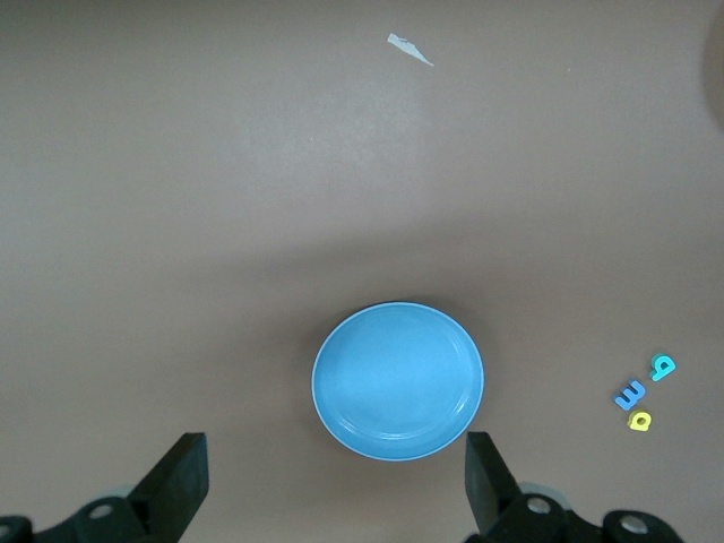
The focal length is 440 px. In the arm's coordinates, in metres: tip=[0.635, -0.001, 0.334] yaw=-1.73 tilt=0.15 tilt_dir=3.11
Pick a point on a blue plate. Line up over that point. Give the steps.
Blue plate: at (397, 381)
Going straight down, the gripper lands at: (349, 260)
Offset right in the image ≈ 0.052 m
Offset up in the image ≈ -0.147 m
Image right, in the arm's axes = (cos(yaw), sin(yaw)) = (cos(-1.73), sin(-1.73)) = (-0.159, -0.987)
Image up, in the arm's axes = (-sin(yaw), cos(yaw)) = (0.987, -0.159)
Move = offset right × image right + offset up × image up = 0.052 × (-0.159, -0.987) + (-0.147) × (0.987, -0.159) = (-0.153, -0.028) m
Target = tip + move = (0.635, -0.001) + (-0.153, -0.028) = (0.482, -0.029) m
Distance to move = √((-0.153)² + (-0.028)²) = 0.156 m
Lined up already (within 0.02 m)? 0.156 ≥ 0.02, so no
